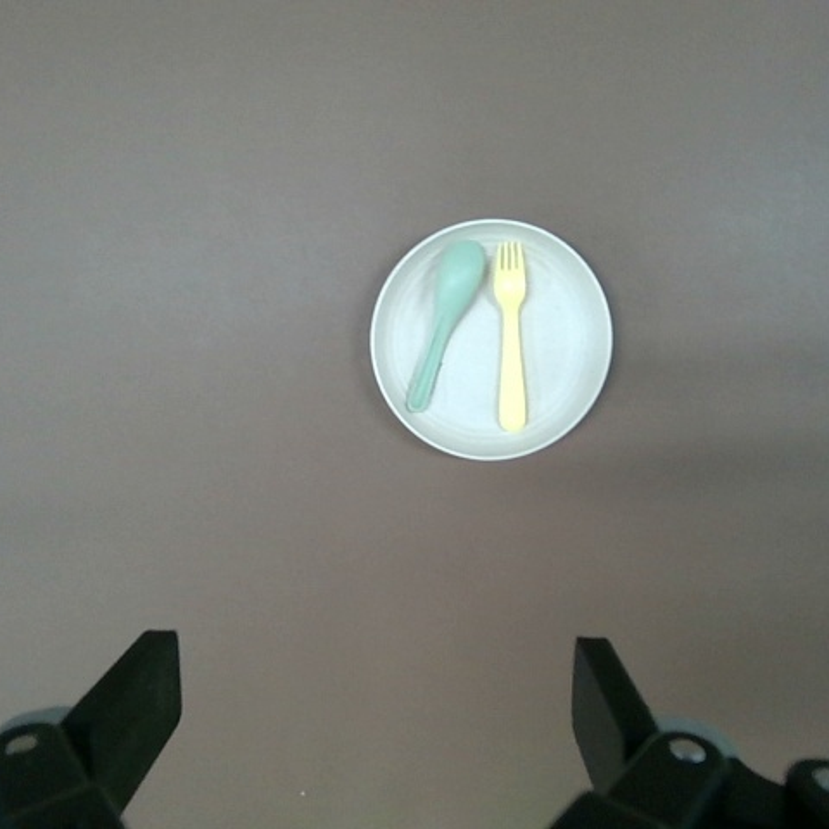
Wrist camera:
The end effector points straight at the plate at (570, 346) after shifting 13.8 cm to the right and 9.1 cm up.
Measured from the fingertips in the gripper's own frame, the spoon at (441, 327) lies 2.8 cm to the right, 10.7 cm up and 41.7 cm forward.
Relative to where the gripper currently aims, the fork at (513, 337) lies 8.9 cm to the right and 9.8 cm up.
